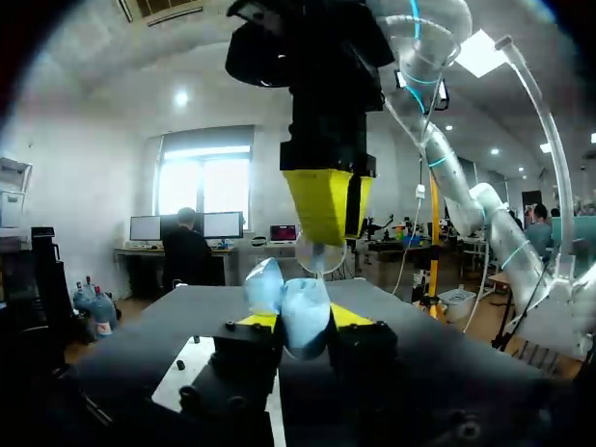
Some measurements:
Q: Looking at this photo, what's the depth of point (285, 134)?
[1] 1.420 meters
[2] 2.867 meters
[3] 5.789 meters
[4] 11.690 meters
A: 2
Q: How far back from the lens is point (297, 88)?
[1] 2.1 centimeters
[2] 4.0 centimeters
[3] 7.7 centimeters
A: 3
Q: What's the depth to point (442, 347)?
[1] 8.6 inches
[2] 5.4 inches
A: 1
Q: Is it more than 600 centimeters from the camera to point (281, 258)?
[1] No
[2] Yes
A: 1
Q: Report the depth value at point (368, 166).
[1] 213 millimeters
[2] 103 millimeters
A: 2
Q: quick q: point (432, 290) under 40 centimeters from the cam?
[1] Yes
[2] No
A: 2
